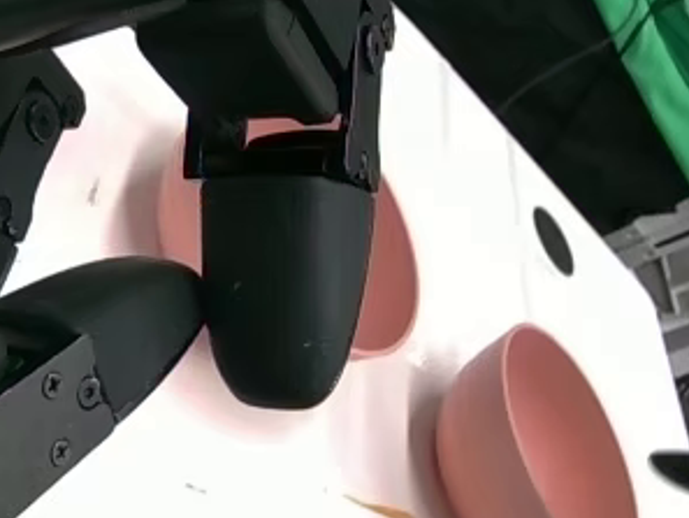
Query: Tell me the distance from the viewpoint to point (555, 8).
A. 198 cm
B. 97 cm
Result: B
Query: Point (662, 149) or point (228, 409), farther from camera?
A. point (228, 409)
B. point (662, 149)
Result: B
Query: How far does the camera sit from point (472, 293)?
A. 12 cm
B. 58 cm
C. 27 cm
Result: B
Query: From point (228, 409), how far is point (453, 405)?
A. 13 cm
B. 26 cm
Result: A
